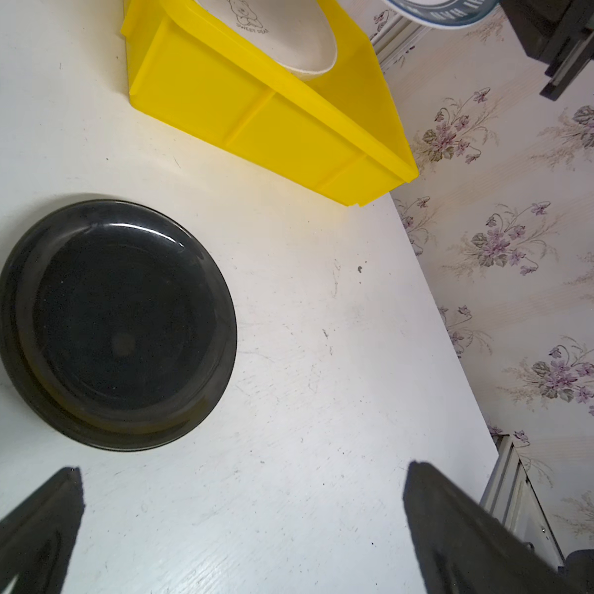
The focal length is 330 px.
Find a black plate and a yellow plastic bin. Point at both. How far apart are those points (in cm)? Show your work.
Black plate: at (116, 322), depth ≈ 21.2 cm
Yellow plastic bin: at (321, 128), depth ≈ 33.0 cm
Gap in the image plane ≈ 23.0 cm
Depth gap = 33.0 - 21.2 = 11.8 cm
Distance = sqrt(gap in the image plane^2 + depth gap^2) = sqrt(23.0^2 + 11.8^2) = 25.9 cm
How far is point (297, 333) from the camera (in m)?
0.327
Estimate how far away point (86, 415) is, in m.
0.175
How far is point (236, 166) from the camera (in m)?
0.352
